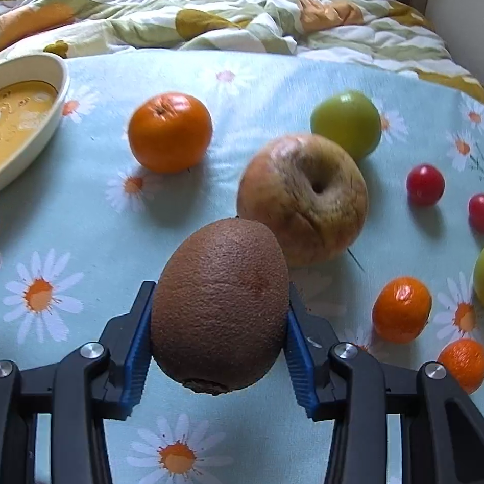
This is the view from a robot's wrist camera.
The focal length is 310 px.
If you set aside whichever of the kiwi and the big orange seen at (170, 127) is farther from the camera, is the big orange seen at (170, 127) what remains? no
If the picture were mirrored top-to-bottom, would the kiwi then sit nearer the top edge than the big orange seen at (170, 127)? yes
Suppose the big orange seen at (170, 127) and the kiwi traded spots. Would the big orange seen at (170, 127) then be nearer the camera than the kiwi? yes
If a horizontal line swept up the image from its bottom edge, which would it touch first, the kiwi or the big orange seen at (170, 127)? the kiwi
